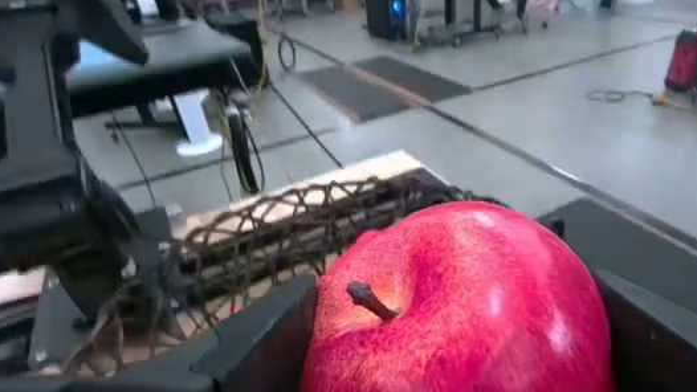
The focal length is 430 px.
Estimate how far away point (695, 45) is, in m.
2.98
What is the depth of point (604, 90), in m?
3.26
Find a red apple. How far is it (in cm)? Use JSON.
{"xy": [459, 364], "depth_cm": 7.7}
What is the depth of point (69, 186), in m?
0.33
